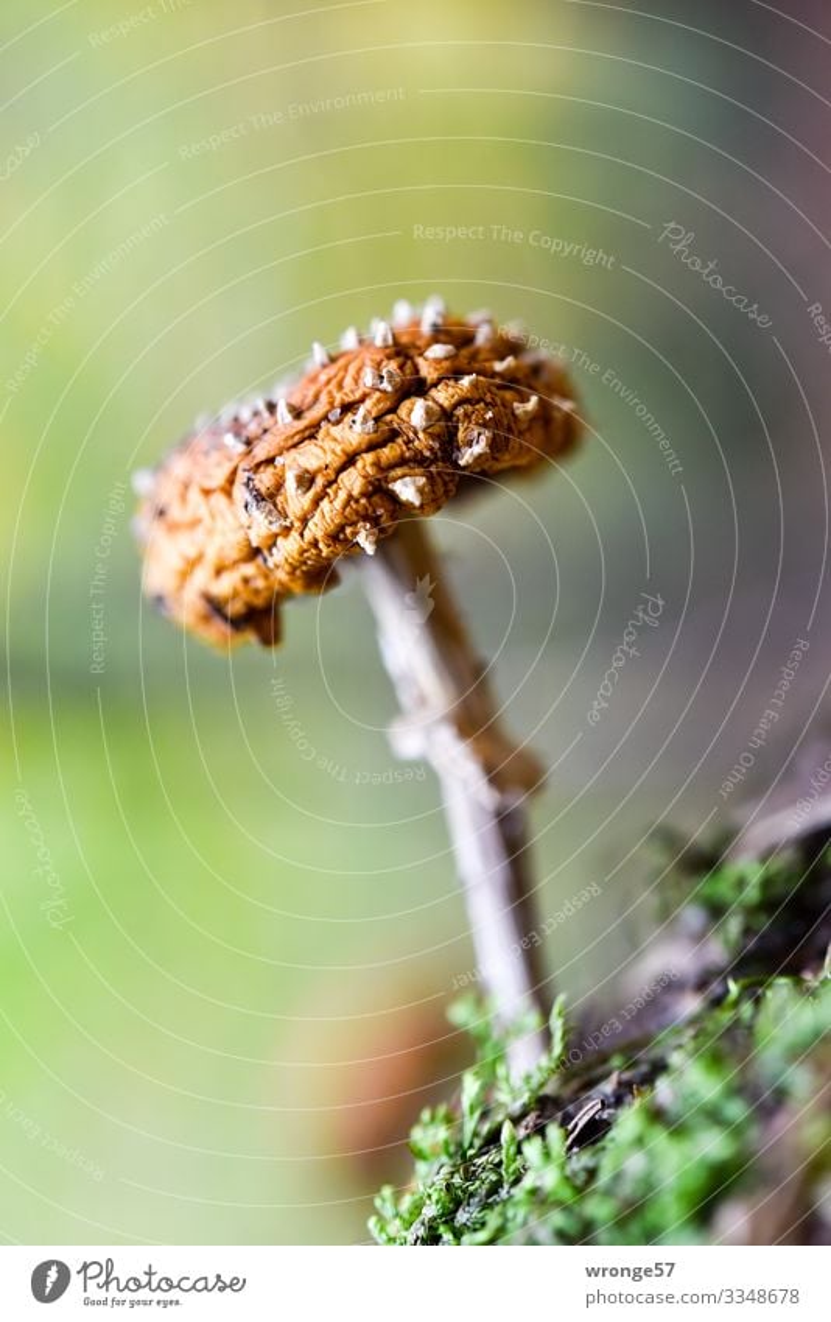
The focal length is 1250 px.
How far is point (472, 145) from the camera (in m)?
0.185
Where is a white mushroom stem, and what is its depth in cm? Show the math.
Position in the image: (464, 768)
Endpoints: (399, 530), (539, 1058)
Span in the image = √((539 − 399)² + (1058 − 530)²) = 546 px
Real span ≈ 5.5 cm
Depth = focal length × real span / span in the image = 1250 × 5.5 / 546 = 12.6 cm
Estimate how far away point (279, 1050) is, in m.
0.172
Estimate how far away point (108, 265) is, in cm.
18.0
